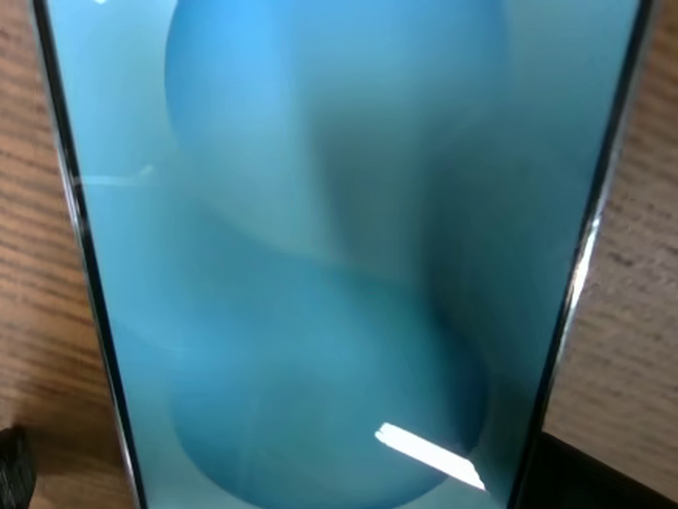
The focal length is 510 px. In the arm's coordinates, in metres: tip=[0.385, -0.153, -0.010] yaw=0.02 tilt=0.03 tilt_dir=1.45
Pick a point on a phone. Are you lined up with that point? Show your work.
Phone: at (337, 155)
Going straight down, the gripper lands at: (276, 458)
Gap right in the image ≈ 0.008 m
Gap up in the image ≈ 0.058 m
Image right, in the arm's axes = (cos(yaw), sin(yaw)) = (cos(0.02), sin(0.02)) = (1.000, 0.020)
Image up, in the arm's axes = (-sin(yaw), cos(yaw)) = (-0.020, 1.000)
Move = gap right * image right + gap up * image up = 0.008 * (1.000, 0.020) + 0.058 * (-0.020, 1.000) = (0.007, 0.058) m
Goal = tip + move = (0.385, -0.153) + (0.007, 0.058) = (0.392, -0.095) m
Distance to move = sqrt(0.007^2 + 0.058^2) = 0.058 m
Lined up (within 0.02 m)? 0.058 >= 0.02, so no
